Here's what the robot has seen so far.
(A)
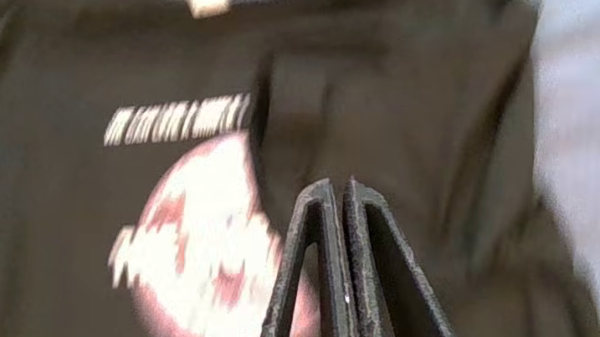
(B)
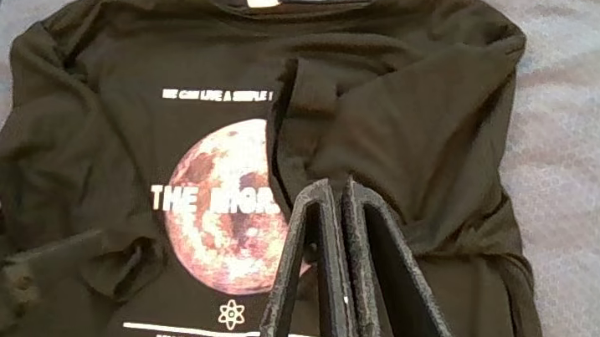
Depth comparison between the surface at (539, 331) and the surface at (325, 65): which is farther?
The surface at (325, 65).
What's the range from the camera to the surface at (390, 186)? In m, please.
0.402 m.
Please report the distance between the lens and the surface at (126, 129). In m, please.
0.441 m.
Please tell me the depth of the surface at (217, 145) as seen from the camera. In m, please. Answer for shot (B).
0.431 m.
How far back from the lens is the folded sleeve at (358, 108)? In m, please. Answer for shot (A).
0.344 m.
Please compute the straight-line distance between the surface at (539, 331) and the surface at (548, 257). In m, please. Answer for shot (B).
0.059 m.
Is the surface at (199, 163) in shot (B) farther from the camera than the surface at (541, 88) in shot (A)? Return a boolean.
True
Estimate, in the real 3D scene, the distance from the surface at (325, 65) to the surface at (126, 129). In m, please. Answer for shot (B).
0.171 m.
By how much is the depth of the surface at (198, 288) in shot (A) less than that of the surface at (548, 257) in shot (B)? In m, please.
0.055 m.
